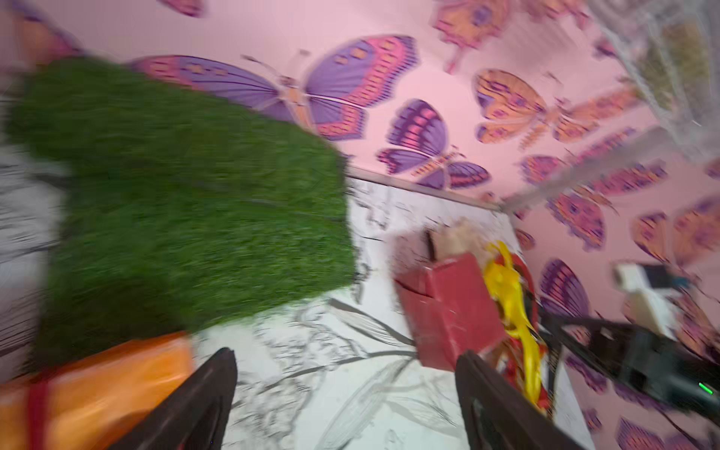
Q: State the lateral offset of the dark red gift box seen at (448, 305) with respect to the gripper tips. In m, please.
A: right by 0.144 m
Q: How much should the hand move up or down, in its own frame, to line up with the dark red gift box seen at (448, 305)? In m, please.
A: down by 0.175 m
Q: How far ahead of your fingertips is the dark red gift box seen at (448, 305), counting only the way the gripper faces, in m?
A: 0.207 m
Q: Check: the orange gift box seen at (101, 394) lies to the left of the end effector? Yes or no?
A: yes
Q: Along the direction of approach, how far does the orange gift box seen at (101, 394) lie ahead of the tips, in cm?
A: 3.2 cm
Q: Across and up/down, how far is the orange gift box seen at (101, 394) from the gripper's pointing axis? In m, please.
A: left by 0.154 m, then down by 0.074 m
